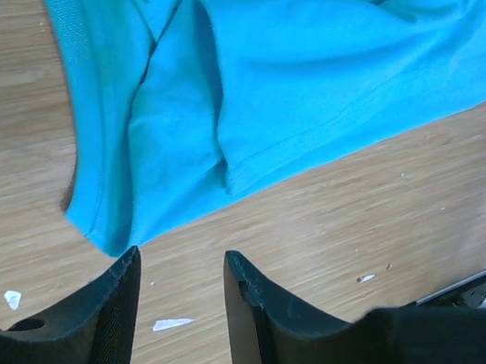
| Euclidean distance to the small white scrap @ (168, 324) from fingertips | 6.7 in |
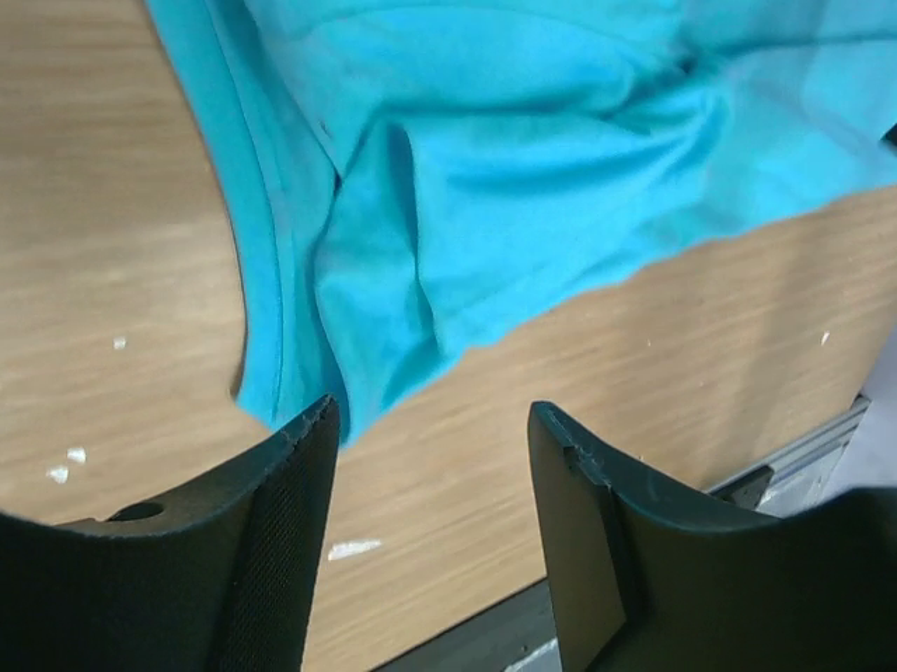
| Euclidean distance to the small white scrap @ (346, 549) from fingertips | 8.3 in |
